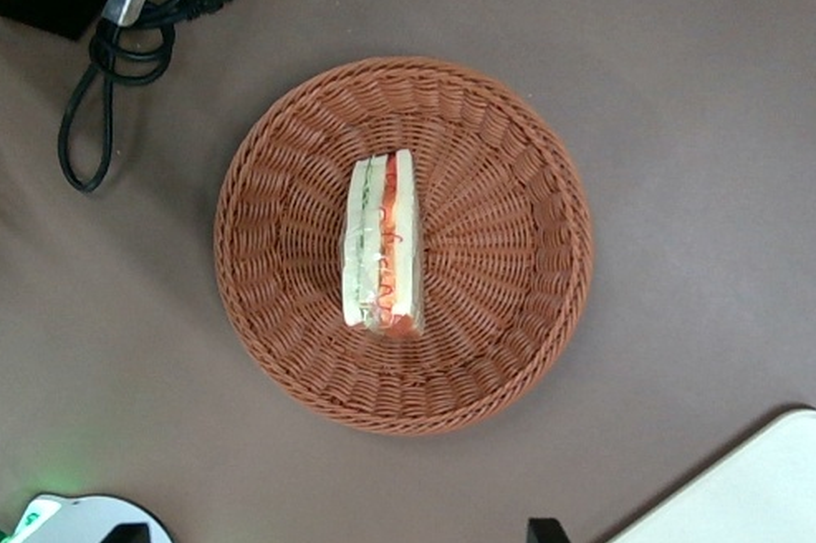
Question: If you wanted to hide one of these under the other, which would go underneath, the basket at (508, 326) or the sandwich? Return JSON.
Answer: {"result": "the sandwich"}

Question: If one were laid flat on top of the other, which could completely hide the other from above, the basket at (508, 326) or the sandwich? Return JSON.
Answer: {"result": "the basket"}

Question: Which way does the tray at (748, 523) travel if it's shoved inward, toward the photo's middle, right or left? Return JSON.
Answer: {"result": "left"}

